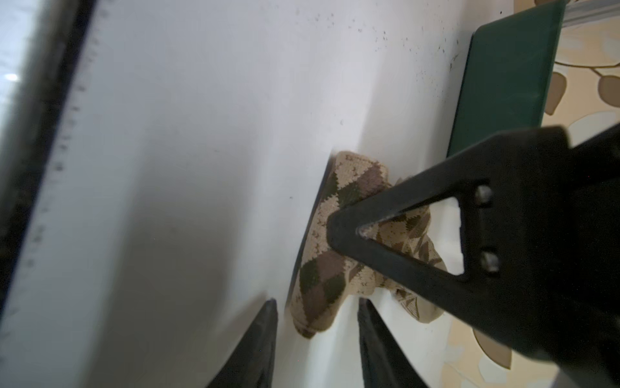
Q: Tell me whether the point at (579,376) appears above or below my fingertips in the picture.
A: below
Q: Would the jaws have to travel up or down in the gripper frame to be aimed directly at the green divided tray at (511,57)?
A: up
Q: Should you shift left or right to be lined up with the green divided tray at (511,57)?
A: right
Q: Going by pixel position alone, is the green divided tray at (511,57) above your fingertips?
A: yes
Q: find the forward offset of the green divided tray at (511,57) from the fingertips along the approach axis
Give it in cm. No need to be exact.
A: 23 cm
